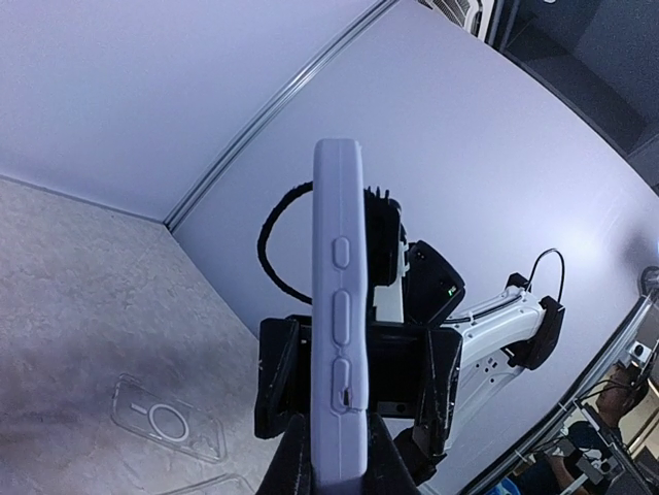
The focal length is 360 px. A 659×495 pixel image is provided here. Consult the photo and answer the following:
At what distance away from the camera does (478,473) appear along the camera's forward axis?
0.697 m

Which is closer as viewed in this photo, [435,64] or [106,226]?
[106,226]

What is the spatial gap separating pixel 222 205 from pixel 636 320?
1.077 metres

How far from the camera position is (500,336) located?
393 millimetres

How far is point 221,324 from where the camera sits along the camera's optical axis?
0.692 m

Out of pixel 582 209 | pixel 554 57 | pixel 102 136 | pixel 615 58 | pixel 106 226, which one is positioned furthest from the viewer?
pixel 554 57

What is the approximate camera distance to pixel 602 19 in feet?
5.630

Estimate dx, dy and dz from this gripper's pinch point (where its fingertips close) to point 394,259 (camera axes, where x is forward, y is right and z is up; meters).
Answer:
(0.103, 0.034, 0.045)

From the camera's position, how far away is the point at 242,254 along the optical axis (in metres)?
0.888

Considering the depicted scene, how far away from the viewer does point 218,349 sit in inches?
23.90

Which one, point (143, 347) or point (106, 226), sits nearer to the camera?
point (143, 347)

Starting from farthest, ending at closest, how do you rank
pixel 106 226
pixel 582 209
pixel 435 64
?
1. pixel 435 64
2. pixel 582 209
3. pixel 106 226

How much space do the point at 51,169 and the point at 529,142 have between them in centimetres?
101.6

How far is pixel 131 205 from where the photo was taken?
0.761 meters

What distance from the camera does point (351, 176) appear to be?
0.084 meters

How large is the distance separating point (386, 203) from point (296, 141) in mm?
752

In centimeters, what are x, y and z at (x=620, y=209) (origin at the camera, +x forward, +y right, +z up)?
(68.2, 69.8, 9.2)

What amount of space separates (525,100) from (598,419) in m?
0.755

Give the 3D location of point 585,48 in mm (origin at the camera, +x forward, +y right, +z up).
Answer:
(1993, 1928, 1507)

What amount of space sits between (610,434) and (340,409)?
829mm

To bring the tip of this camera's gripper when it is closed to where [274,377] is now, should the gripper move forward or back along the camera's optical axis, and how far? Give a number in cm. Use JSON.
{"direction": "forward", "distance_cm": 6.2}

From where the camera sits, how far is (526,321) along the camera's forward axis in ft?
1.374

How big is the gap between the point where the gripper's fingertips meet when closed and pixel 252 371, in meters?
0.580

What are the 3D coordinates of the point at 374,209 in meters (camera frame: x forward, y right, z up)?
(0.190, 0.023, 0.020)

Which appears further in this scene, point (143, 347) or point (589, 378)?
point (589, 378)

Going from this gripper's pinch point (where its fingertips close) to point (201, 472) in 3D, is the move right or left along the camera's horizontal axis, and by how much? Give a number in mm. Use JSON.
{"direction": "left", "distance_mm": 146}

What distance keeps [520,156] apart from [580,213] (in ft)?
0.650
